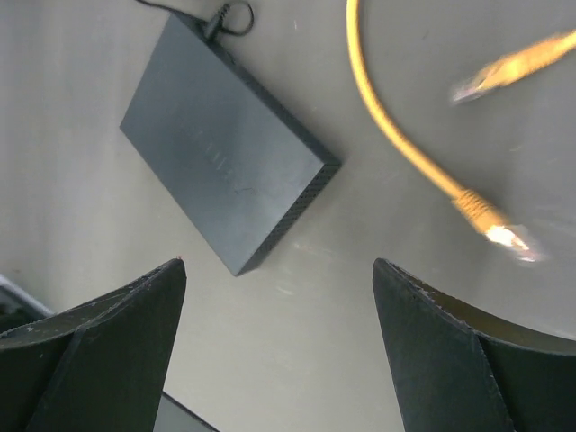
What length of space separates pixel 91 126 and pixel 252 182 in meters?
0.223

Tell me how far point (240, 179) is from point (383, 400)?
162 millimetres

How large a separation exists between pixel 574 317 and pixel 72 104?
1.426 ft

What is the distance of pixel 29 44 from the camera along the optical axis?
15.34 inches

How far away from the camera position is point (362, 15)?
195mm

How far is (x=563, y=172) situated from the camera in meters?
0.156

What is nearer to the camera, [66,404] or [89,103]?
[66,404]

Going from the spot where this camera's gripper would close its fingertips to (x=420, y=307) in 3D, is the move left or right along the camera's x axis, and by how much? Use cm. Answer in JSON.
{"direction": "right", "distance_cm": 4.1}

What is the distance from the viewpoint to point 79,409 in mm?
71

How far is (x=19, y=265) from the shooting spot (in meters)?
0.468

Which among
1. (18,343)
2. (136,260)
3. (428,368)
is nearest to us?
(18,343)

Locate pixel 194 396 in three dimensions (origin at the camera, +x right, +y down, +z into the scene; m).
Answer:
(-0.081, 0.155, 0.306)

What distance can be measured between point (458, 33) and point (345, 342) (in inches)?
7.20

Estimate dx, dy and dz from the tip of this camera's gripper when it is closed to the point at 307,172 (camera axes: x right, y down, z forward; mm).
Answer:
(14, -46, 48)

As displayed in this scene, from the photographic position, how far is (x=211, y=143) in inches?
9.16

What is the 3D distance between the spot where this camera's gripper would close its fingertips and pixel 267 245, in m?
0.081

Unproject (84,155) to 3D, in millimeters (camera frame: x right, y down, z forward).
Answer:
(-207, -65, 355)

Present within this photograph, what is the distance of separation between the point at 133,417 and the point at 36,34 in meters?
0.445

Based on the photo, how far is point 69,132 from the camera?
36.6cm

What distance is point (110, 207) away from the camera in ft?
1.118

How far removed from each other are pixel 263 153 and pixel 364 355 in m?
0.138

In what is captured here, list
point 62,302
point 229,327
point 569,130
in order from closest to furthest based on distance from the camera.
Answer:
point 569,130 → point 229,327 → point 62,302

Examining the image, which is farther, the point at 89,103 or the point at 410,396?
the point at 89,103

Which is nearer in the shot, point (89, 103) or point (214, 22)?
point (214, 22)

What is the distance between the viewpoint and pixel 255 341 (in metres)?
0.262

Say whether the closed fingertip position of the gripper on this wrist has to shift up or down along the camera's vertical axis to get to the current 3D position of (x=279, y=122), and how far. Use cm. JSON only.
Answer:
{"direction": "up", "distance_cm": 7.6}

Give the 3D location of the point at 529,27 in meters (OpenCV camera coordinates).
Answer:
(0.108, -0.086, 0.156)
